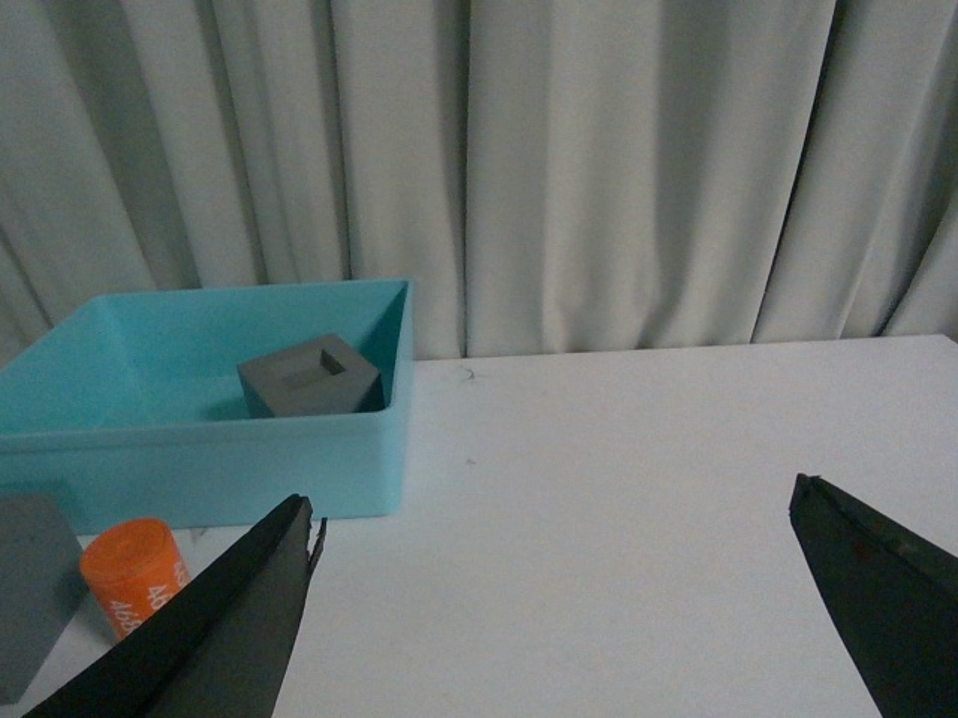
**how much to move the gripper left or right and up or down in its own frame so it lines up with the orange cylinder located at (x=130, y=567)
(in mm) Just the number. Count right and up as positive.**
[-199, -187]

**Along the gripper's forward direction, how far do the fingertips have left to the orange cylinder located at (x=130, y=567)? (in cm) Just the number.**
14.7

